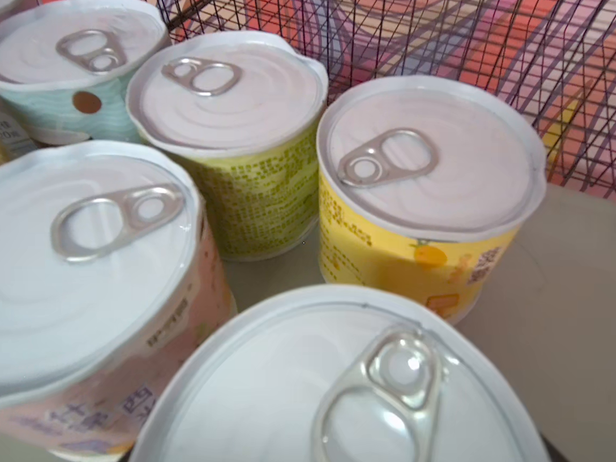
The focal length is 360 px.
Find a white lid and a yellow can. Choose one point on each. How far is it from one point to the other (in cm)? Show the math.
White lid: at (252, 118), depth ≈ 13.1 cm
Yellow can: at (430, 155), depth ≈ 11.9 cm
Gap in the image plane ≈ 6.3 cm
Depth gap = 13.1 − 11.9 = 1.2 cm
Total distance = √(gap in the image plane² + depth gap²) = √(6.3² + 1.2²) = 6.4 cm
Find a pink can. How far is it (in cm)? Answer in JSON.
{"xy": [48, 294], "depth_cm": 8.6}
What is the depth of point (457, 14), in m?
0.328
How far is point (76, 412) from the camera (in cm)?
8.2
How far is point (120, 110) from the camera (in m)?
0.150
